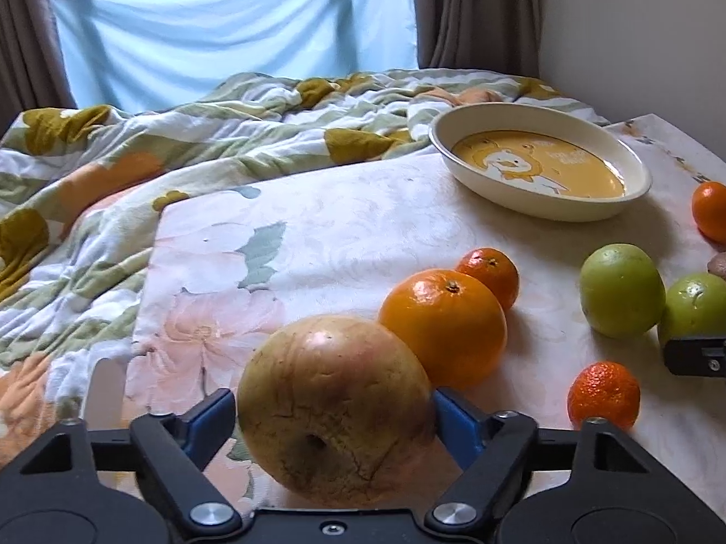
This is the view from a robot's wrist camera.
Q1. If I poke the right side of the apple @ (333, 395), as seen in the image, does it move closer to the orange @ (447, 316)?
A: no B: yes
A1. A

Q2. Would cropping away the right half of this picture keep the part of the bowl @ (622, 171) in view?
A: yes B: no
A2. B

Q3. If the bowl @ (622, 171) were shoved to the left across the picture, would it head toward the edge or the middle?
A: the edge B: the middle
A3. B

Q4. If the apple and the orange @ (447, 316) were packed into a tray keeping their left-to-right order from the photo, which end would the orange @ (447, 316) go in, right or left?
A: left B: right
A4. B

